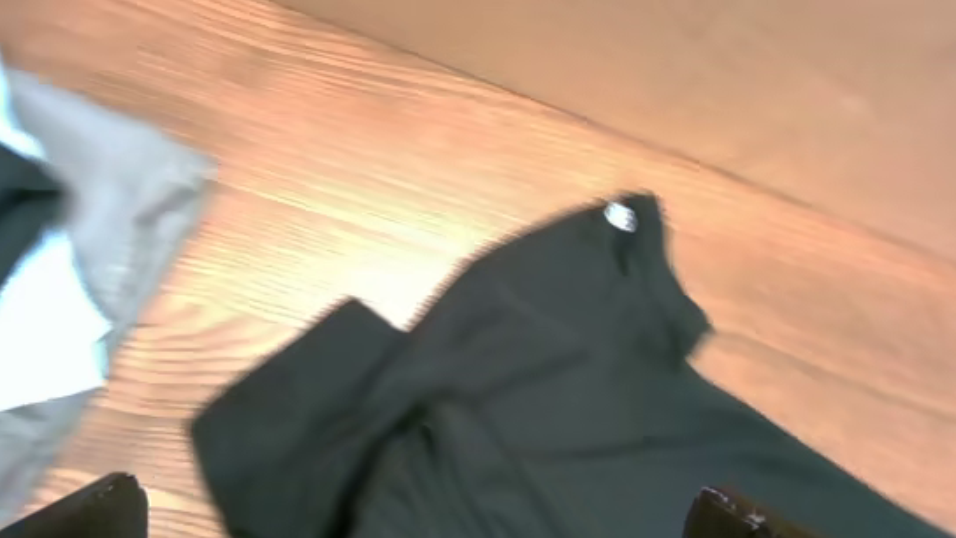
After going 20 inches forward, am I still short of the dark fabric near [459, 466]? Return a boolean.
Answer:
False
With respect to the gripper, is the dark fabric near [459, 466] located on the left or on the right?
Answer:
Right.
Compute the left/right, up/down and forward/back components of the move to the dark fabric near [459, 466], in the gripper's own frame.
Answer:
Right by 1.1 inches; down by 8.3 inches; forward by 9.5 inches.
